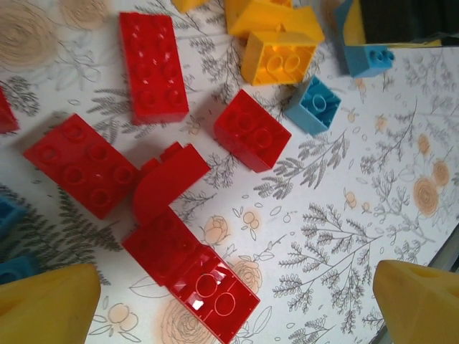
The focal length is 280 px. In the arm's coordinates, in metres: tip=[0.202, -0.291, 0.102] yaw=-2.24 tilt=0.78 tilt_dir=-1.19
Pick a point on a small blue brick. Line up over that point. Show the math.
Small blue brick: pixel (19, 268)
Going straight down, the gripper lands at: (184, 258)
Gap right in the picture ≈ -0.075 m
Gap up in the picture ≈ -0.001 m
Picture right, in the arm's axes = (cos(yaw), sin(yaw)) = (cos(-2.24), sin(-2.24)) = (-0.620, -0.784)
Picture up, in the arm's axes = (-sin(yaw), cos(yaw)) = (0.784, -0.620)
Move = gap right · picture right + gap up · picture up = -0.075 · (-0.620, -0.784) + (-0.001) · (0.784, -0.620) = (0.046, 0.059) m
Goal = tip + move = (0.202, -0.291) + (0.046, 0.059) = (0.248, -0.232) m
Distance to move = √(0.046² + 0.059²) = 0.075 m
Lined up before moving (within 0.02 m)? 0.075 ≥ 0.02, so no
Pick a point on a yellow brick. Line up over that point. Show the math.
Yellow brick: pixel (277, 57)
Going straight down, the gripper lands at: (184, 258)
Gap right in the picture ≈ 0.062 m
Gap up in the picture ≈ 0.133 m
Picture right, in the arm's axes = (cos(yaw), sin(yaw)) = (cos(-2.24), sin(-2.24)) = (-0.620, -0.784)
Picture up, in the arm's axes = (-sin(yaw), cos(yaw)) = (0.784, -0.620)
Move = gap right · picture right + gap up · picture up = 0.062 · (-0.620, -0.784) + 0.133 · (0.784, -0.620) = (0.066, -0.131) m
Goal = tip + move = (0.202, -0.291) + (0.066, -0.131) = (0.268, -0.422) m
Distance to move = √(0.066² + (-0.131)²) = 0.147 m
Lined up before moving (within 0.02 m)? 0.147 ≥ 0.02, so no
